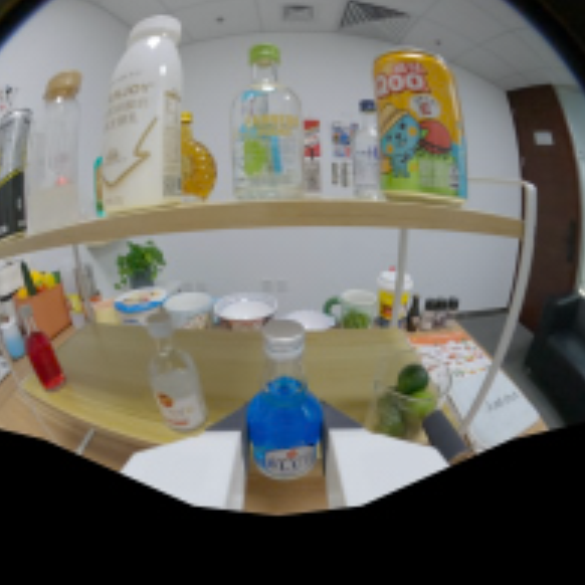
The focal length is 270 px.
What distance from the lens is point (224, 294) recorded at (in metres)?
2.112

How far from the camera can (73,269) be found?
54.7 cm

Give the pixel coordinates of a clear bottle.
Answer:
[173,378]

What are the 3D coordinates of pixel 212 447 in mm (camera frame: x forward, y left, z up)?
(83, 29, -59)

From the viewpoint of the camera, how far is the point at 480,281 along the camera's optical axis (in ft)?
6.941

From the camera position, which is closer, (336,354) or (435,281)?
(336,354)

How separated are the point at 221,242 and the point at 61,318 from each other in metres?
1.469

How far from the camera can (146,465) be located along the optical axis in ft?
0.197

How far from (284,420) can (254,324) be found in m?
0.466

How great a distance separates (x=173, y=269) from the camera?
2028mm

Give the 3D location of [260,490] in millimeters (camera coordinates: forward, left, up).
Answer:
(264, 36, -255)

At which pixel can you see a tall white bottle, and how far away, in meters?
(140,116), 0.100 meters

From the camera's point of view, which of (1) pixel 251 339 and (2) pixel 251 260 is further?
(2) pixel 251 260

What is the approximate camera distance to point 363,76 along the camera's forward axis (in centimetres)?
148.4

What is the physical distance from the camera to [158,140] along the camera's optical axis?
0.113 m

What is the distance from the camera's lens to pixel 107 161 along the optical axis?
0.106m

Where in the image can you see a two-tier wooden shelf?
(318, 215)

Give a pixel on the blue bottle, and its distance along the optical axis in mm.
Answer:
(284, 426), 100 mm

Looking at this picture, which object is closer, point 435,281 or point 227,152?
point 227,152

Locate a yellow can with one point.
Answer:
[417, 125]

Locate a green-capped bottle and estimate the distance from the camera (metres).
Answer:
[266,128], 0.108 metres

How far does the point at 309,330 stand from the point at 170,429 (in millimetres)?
216

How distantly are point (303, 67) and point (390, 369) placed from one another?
2.185 meters
